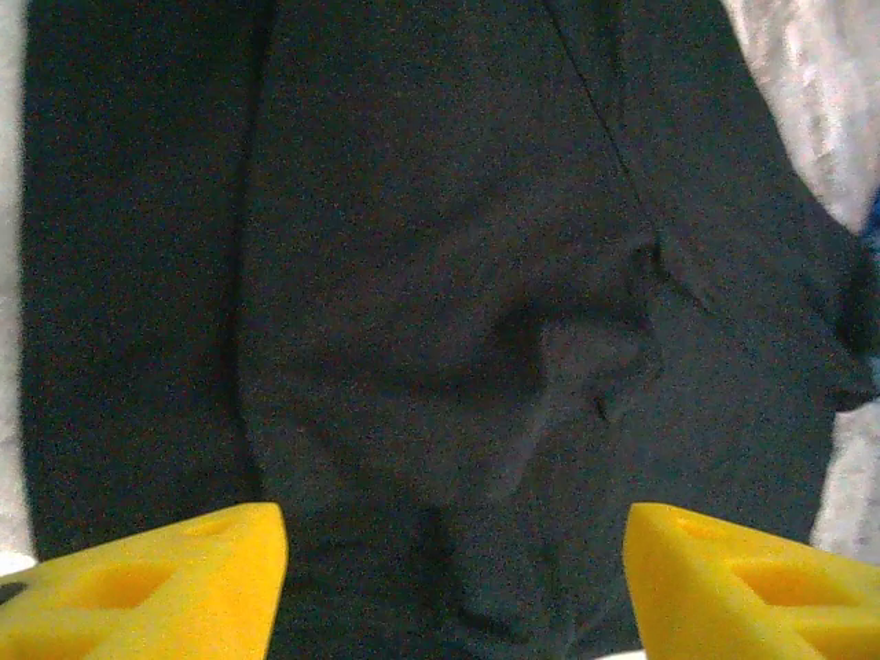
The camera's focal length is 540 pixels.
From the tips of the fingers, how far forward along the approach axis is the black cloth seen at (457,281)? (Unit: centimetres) 11.1 cm.
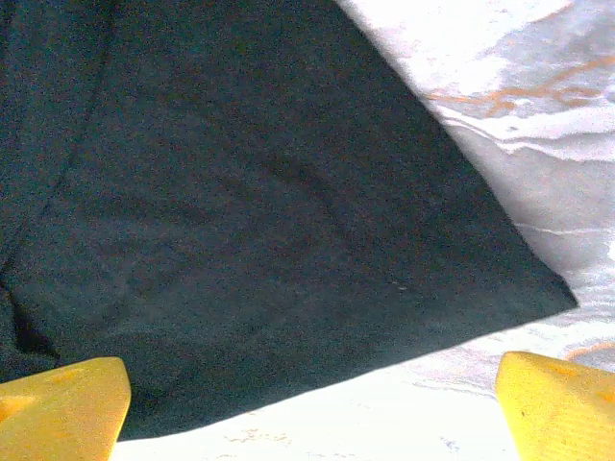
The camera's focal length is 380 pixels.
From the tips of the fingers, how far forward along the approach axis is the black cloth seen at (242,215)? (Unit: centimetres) 10.5 cm.
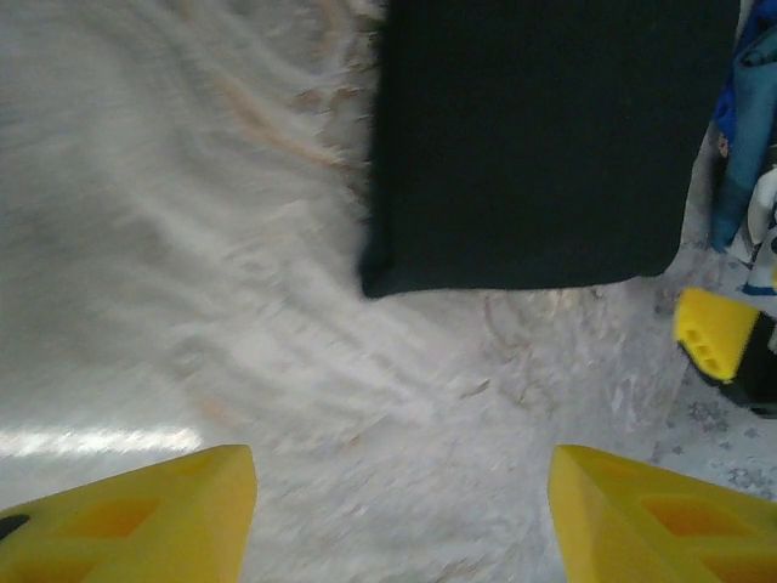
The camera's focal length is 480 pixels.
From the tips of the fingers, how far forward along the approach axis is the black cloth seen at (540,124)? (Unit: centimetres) 13.5 cm.
